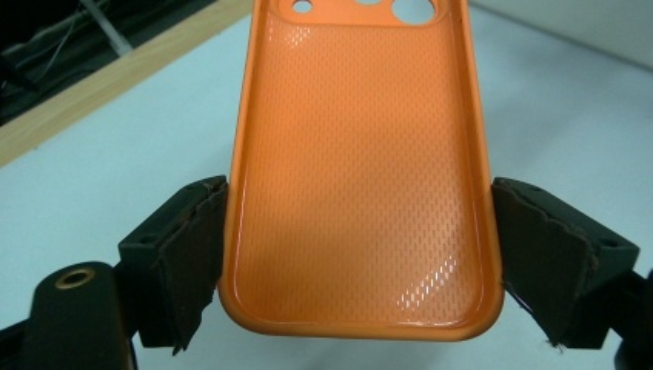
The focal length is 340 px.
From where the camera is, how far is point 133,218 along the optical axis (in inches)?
9.47

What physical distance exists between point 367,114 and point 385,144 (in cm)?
1.1

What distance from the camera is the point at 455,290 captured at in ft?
0.287

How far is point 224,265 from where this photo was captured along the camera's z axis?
0.088 metres

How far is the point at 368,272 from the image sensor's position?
9.0 centimetres

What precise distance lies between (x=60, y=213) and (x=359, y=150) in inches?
10.30

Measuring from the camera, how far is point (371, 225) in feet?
0.309

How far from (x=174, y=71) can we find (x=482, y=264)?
0.329 metres

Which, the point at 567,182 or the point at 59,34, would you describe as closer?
the point at 567,182

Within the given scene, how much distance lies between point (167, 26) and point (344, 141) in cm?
178.9

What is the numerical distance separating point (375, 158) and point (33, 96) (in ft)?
6.100

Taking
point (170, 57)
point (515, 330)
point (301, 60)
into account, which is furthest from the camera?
point (170, 57)

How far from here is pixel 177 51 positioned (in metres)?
0.376

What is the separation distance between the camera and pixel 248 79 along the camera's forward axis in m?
0.103

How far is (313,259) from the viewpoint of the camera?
9.1 centimetres

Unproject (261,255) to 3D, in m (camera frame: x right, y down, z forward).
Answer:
(-0.018, 0.019, 0.091)

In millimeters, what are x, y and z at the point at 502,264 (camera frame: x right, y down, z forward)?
(45, 20, 86)

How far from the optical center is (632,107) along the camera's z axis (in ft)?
0.750

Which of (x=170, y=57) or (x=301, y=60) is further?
(x=170, y=57)

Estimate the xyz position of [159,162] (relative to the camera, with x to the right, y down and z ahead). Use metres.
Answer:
(-0.133, -0.018, 0.265)

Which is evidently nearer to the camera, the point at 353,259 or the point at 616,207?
the point at 353,259

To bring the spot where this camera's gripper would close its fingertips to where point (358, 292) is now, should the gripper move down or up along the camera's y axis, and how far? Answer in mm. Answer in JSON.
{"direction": "down", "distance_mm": 21}

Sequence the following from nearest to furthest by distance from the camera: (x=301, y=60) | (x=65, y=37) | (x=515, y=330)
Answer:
(x=301, y=60), (x=515, y=330), (x=65, y=37)

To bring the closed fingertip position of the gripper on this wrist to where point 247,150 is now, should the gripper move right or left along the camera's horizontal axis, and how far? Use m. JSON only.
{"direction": "left", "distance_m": 0.033}

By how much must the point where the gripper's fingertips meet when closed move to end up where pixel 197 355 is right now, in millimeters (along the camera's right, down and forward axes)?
(-81, 87, 72)

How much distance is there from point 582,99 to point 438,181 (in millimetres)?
216

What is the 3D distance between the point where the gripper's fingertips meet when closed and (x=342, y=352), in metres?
0.102
